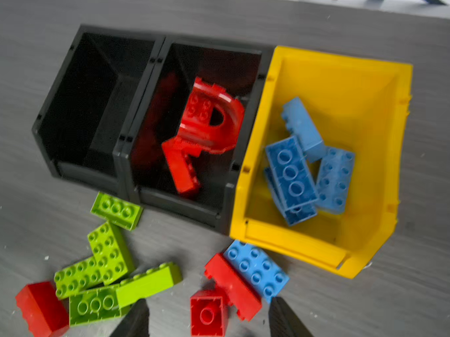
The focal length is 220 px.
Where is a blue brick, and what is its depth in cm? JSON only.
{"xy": [257, 267], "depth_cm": 23.1}
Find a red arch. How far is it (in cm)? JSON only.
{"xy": [214, 119], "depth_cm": 28.3}
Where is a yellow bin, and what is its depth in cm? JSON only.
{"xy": [354, 84], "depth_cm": 22.1}
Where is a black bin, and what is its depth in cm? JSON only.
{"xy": [250, 68], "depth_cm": 24.4}
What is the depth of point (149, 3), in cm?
38.1
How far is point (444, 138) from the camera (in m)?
0.249
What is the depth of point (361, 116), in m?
0.255
